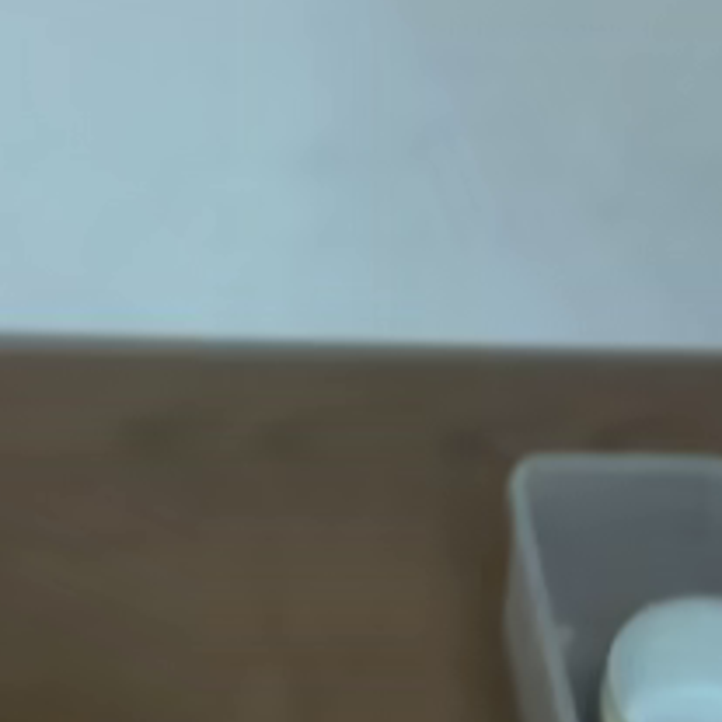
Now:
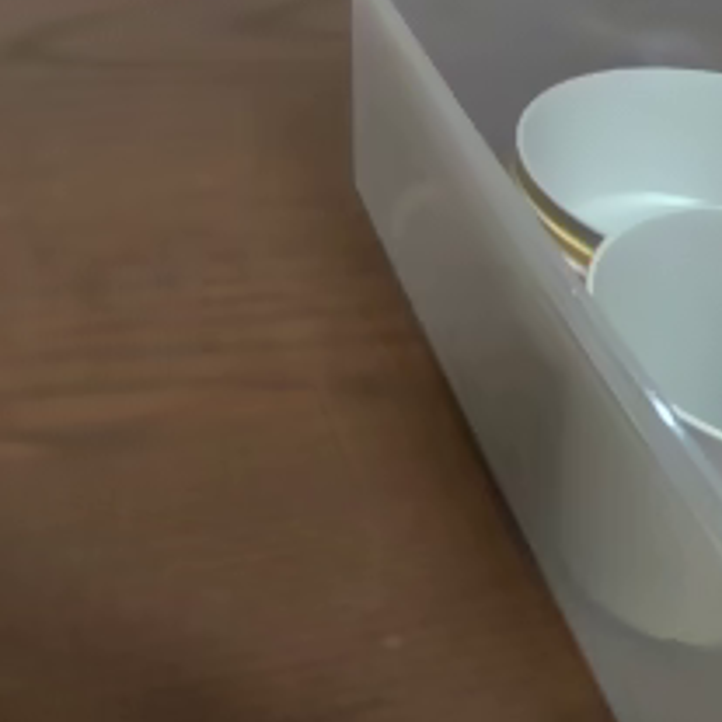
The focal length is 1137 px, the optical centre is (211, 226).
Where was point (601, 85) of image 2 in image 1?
[685, 615]
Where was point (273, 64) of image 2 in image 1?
[468, 478]
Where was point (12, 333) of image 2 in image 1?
[251, 693]
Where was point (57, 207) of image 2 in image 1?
[293, 588]
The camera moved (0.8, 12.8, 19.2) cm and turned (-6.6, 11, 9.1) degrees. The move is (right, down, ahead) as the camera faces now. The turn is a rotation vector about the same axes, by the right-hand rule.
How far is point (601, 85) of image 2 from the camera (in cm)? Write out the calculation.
In image 1: (685, 615)
Lens distortion: small
Corrected for the turn = (685, 615) rotated by (6.6, -11, -9.1) degrees = (476, 400)
Disparity in y = 400 - 85 = 315 px
Pixels from centre = 400 - 226 = 174 px
Depth = (focal length * move down - pixels from centre * move ahead) / disparity = (1137 * 12.8 - 174 * 19.2) / 315 = (14553.6 - 3340.8) / 315 = 11212.8 / 315 = 35.6 cm
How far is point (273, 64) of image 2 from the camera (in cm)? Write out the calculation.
In image 1: (468, 478)
Lens distortion: small
Corrected for the turn = (468, 478) rotated by (6.6, -11, -9.1) degrees = (268, 314)
Disparity in y = 314 - 64 = 250 px
Pixels from centre = 314 - 226 = 88 px
Depth = (focal length * move down - pixels from centre * move ahead) / disparity = (1137 * 12.8 - 88 * 19.2) / 250 = (14553.6 - 1689.6) / 250 = 12864 / 250 = 51.5 cm
